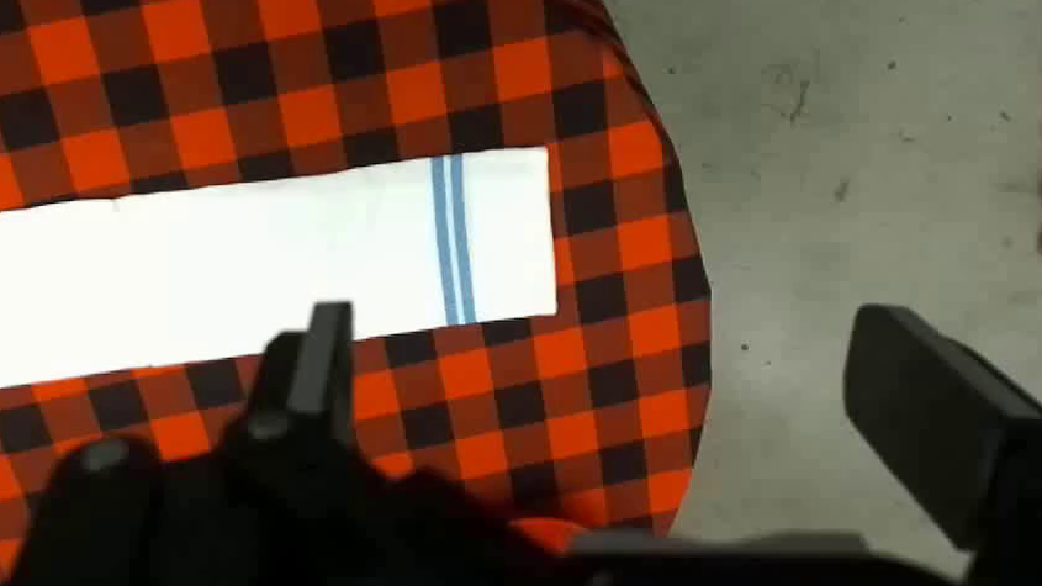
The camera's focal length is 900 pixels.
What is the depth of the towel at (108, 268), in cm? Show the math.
Physical size ≈ 13.8 cm
Edge pixels: (99, 200), (122, 368)
Size in pixels = √((122 - 99)² + (368 - 200)²) = 170 px
Depth = focal length · physical size / size in pixels = 900 · 13.8 / 170 = 73.1 cm
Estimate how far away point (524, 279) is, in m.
0.721
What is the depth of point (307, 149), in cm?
67.2
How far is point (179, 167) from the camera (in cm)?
66.9
